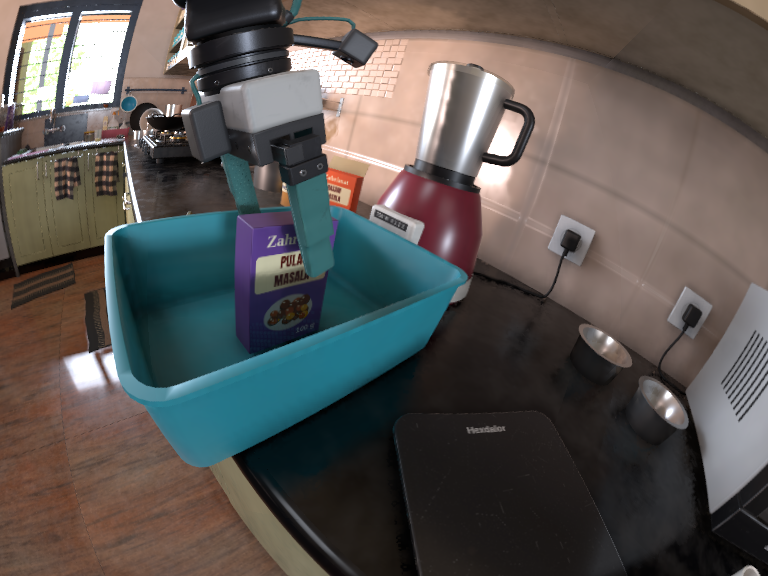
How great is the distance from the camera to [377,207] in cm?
41.2

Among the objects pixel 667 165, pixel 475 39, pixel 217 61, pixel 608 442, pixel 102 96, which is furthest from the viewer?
pixel 102 96

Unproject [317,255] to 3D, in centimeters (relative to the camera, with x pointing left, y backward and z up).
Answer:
(4.4, -19.5, 2.1)

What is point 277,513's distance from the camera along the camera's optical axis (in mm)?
153

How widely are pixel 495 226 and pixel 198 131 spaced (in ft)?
2.121

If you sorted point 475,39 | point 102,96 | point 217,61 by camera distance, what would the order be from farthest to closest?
point 102,96 > point 475,39 > point 217,61

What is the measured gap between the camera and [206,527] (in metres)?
0.644

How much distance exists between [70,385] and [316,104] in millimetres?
1651

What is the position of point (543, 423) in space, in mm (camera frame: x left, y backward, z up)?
(-158, -250, -134)

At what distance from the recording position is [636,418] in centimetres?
27.8

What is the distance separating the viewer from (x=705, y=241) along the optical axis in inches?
13.65

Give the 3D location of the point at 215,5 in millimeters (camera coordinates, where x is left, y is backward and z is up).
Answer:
(91, -93, 153)

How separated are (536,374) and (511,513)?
22.3cm

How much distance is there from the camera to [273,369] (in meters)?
0.151

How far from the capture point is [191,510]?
0.672 m

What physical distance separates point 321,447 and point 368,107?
3.017 ft

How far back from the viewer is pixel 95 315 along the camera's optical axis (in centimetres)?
119.2

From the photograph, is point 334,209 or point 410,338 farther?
point 334,209

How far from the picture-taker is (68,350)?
92.6cm

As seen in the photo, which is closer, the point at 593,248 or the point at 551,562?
the point at 551,562

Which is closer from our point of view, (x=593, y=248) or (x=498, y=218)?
(x=593, y=248)

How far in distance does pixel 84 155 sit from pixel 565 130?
269.6 centimetres

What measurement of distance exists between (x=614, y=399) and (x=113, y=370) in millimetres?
1771
